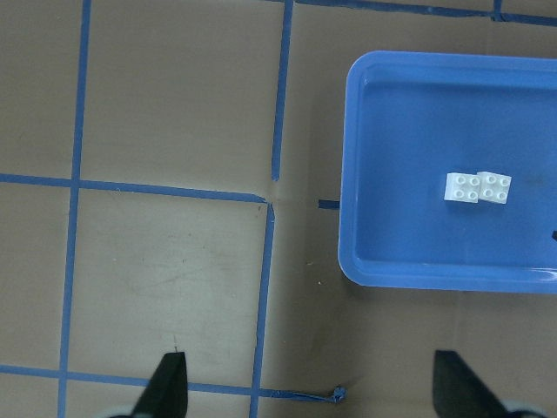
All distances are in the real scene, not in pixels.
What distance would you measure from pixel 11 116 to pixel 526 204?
63.2 cm

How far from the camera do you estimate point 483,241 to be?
0.486 metres

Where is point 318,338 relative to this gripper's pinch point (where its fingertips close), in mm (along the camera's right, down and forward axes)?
(32, 102, 336)

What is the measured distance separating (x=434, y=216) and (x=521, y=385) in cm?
23.8

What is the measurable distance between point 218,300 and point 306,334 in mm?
117

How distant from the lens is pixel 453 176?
0.463m

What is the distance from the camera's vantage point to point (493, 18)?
47.4cm

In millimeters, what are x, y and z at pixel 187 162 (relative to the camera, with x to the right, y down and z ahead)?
(-115, -56, 489)

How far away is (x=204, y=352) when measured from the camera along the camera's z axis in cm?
49.9

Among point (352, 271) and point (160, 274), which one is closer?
point (352, 271)

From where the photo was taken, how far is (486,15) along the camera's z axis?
0.473 meters

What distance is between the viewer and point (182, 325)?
0.498 m

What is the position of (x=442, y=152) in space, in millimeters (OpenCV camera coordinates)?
(191, -66, 480)

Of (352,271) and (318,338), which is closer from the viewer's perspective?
(352,271)

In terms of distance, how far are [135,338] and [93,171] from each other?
212mm

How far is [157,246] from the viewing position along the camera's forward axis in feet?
1.621

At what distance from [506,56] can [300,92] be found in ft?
0.813

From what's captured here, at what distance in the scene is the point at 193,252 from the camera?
0.494 metres

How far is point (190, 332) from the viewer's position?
0.498 m

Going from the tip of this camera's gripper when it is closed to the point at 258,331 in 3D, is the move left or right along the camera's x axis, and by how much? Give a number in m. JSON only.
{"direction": "left", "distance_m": 0.042}

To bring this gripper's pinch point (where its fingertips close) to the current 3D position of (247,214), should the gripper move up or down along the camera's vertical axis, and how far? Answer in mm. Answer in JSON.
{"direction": "up", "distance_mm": 51}

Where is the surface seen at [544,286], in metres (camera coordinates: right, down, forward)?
(0.298, 0.089, 0.457)

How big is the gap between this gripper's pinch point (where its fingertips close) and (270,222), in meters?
0.334

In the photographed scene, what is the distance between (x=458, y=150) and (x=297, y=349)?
12.22 inches
